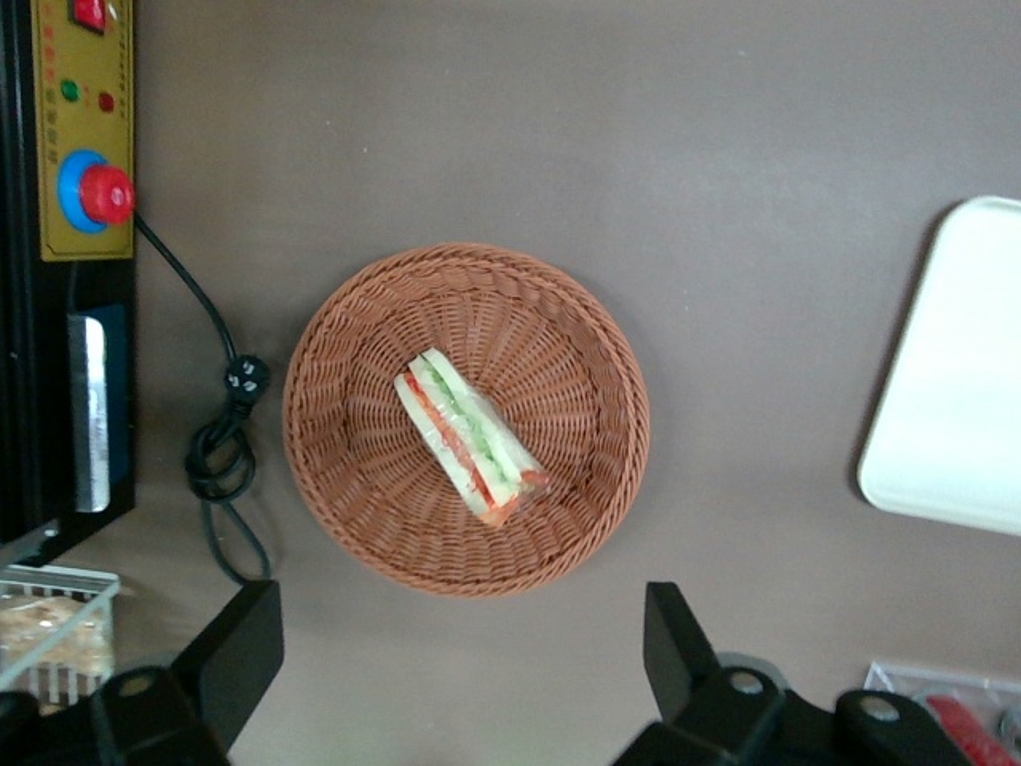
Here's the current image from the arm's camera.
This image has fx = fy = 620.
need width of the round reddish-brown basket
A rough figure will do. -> 29 cm
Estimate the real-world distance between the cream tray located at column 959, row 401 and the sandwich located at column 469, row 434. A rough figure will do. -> 42 cm
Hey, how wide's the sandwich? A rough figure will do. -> 5 cm
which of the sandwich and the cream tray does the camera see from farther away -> the cream tray
